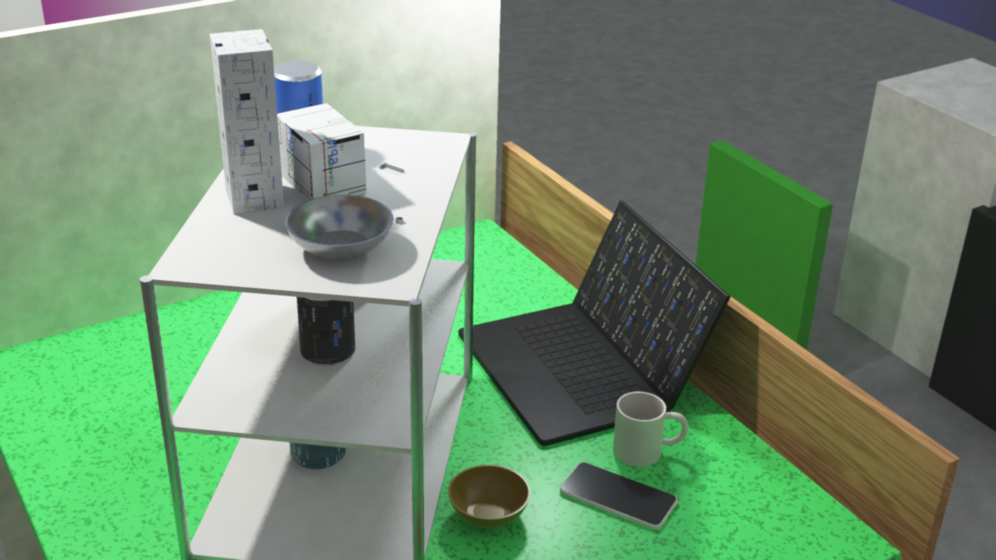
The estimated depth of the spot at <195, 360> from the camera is 2.06 meters.
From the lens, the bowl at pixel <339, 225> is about 1.55 meters away.
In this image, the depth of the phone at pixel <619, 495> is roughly 1.78 meters.
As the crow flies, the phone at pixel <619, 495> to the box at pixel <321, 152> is 0.65 meters.
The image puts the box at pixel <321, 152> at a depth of 1.57 meters.
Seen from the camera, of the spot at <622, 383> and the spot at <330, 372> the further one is the spot at <622, 383>.
